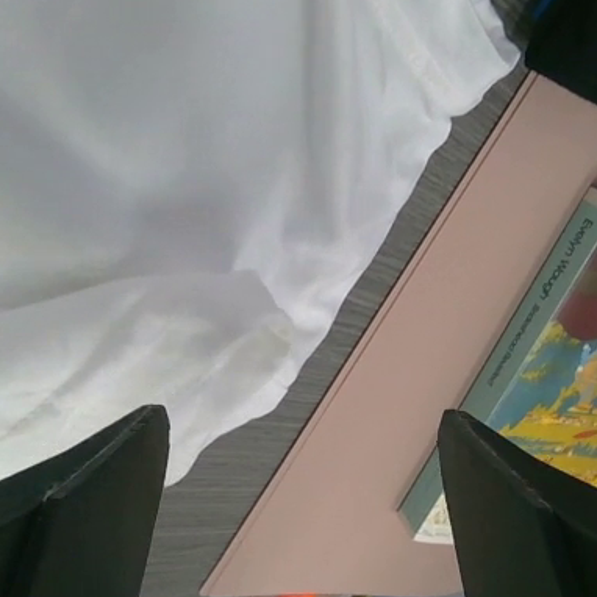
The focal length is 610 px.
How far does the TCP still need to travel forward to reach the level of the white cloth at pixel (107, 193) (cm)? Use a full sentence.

Measured along the approach axis, the fingertips are short of the white cloth at pixel (107, 193) by 5.3 cm.

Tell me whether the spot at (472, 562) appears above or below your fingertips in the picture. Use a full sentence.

In the picture, the spot at (472, 562) is below the fingertips.

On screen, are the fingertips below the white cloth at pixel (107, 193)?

Yes.

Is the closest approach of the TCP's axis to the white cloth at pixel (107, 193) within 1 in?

no

